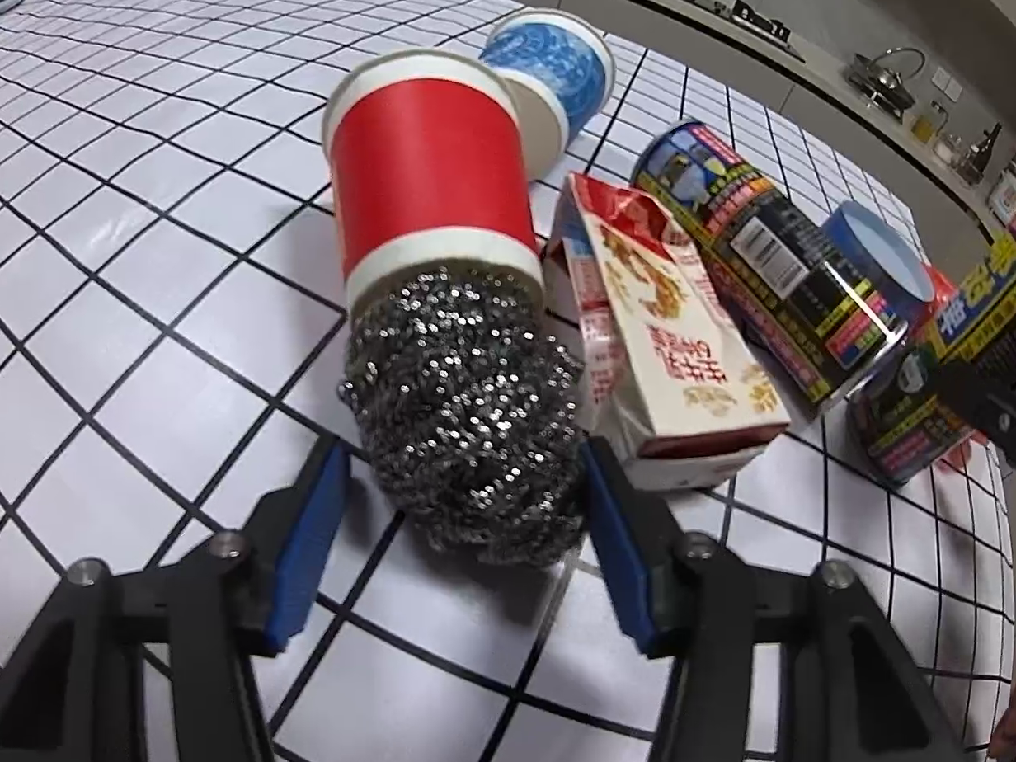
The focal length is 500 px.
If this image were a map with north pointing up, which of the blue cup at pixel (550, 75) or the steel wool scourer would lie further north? the blue cup
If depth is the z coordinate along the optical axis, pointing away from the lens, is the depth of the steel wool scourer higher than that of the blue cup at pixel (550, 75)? no
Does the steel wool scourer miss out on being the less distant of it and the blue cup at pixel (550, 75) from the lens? no
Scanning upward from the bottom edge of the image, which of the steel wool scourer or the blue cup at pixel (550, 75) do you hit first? the steel wool scourer
